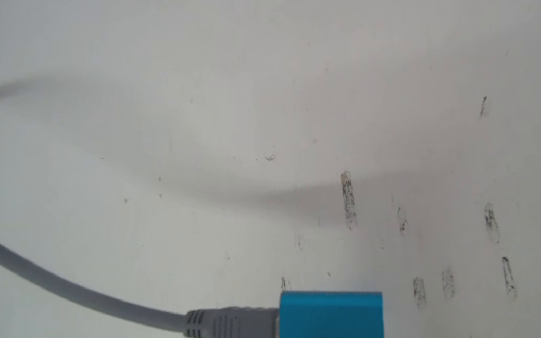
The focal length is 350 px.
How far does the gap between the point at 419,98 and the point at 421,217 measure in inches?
1.86

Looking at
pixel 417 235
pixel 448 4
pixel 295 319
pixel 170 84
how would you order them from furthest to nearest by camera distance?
1. pixel 170 84
2. pixel 448 4
3. pixel 417 235
4. pixel 295 319

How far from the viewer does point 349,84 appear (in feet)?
0.515

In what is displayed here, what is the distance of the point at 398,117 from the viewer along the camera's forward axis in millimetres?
145

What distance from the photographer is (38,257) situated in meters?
0.186

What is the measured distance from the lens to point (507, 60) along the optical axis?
0.137m

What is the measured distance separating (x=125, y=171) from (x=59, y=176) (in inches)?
1.59

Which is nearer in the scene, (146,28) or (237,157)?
(237,157)

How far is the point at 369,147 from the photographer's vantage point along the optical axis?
146 mm

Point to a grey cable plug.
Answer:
[233, 327]

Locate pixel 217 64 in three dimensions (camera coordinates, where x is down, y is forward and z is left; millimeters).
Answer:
(-47, 183, 24)

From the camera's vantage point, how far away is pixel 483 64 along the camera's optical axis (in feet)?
0.459

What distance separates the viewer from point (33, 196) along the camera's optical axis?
0.198 meters

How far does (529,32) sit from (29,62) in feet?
0.846

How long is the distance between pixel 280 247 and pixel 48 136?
145 mm

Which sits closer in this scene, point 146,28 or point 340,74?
point 340,74

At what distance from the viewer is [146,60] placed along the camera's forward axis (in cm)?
19.9

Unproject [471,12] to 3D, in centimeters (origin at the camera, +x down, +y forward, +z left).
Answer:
(-6.1, 14.7, -8.5)
